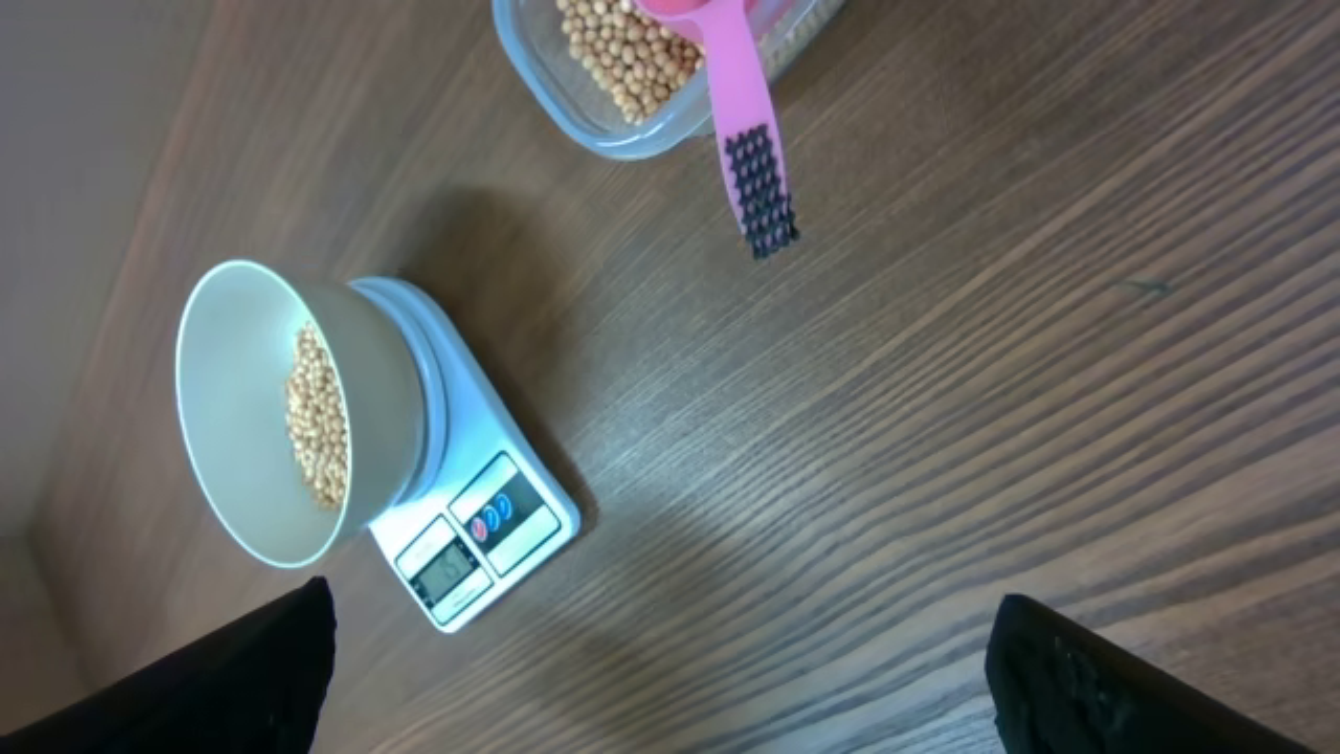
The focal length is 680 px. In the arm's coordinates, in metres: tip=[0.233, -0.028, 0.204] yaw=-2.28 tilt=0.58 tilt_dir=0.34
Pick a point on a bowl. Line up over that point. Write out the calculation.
Bowl: pixel (248, 313)
Spot straight below the gripper: (925, 394)
Error right in the picture ≈ -0.368 m
Error up in the picture ≈ 0.025 m
Picture right, in the arm's axes = (cos(yaw), sin(yaw)) = (cos(-2.28), sin(-2.28)) = (-0.651, -0.759)
Picture up, in the arm's axes = (-sin(yaw), cos(yaw)) = (0.759, -0.651)
Move = error right · picture right + error up · picture up = -0.368 · (-0.651, -0.759) + 0.025 · (0.759, -0.651) = (0.259, 0.263) m
Goal = tip + move = (0.233, -0.028) + (0.259, 0.263) = (0.492, 0.235) m
Distance to move = √(0.259² + 0.263²) = 0.369 m
Already lined up (within 0.02 m)? 0.369 ≥ 0.02, so no
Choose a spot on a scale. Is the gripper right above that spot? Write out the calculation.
Scale: pixel (482, 520)
Spot straight below the gripper: (925, 394)
Error right in the picture ≈ -0.241 m
Error up in the picture ≈ -0.096 m
Picture right, in the arm's axes = (cos(yaw), sin(yaw)) = (cos(-2.28), sin(-2.28)) = (-0.651, -0.759)
Picture up, in the arm's axes = (-sin(yaw), cos(yaw)) = (0.759, -0.651)
Move = error right · picture right + error up · picture up = -0.241 · (-0.651, -0.759) + (-0.096) · (0.759, -0.651) = (0.084, 0.245) m
Goal = tip + move = (0.233, -0.028) + (0.084, 0.245) = (0.317, 0.217) m
Distance to move = √(0.084² + 0.245²) = 0.259 m
Lined up (within 0.02 m)? 0.259 ≥ 0.02, so no
